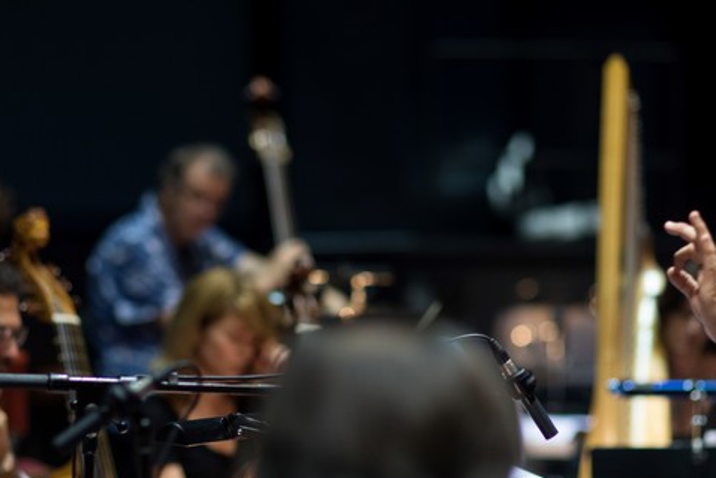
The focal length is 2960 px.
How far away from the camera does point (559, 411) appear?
15303mm

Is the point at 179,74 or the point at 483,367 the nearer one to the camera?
the point at 483,367

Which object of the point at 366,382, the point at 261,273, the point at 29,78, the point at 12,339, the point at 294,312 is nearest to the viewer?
the point at 366,382

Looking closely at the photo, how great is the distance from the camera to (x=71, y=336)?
8.62 metres

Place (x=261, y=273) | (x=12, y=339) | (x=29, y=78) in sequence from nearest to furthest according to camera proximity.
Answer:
(x=12, y=339) → (x=261, y=273) → (x=29, y=78)

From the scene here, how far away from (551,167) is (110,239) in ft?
13.8

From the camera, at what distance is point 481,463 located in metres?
3.20

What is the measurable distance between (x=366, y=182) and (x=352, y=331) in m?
13.6

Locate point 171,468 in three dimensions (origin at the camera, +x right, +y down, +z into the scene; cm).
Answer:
(-57, 70, 905)

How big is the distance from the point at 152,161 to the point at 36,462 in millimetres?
4879

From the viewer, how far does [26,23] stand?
635 inches

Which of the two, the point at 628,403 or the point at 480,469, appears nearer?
the point at 480,469

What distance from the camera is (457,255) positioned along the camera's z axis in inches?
638

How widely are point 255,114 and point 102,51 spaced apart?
107 inches

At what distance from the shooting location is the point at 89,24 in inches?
645

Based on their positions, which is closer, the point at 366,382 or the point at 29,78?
the point at 366,382

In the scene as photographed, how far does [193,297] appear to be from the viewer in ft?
32.1

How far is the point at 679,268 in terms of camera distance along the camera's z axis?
5.66 metres

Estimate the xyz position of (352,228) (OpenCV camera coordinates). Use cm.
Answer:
(-3, -6, 1675)

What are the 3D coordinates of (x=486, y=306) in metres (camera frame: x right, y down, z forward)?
(0.70, 0.37, 16.28)

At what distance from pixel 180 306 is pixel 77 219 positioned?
20.0 ft

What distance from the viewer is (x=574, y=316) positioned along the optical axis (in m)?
16.1

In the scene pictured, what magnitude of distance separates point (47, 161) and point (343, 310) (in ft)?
19.2
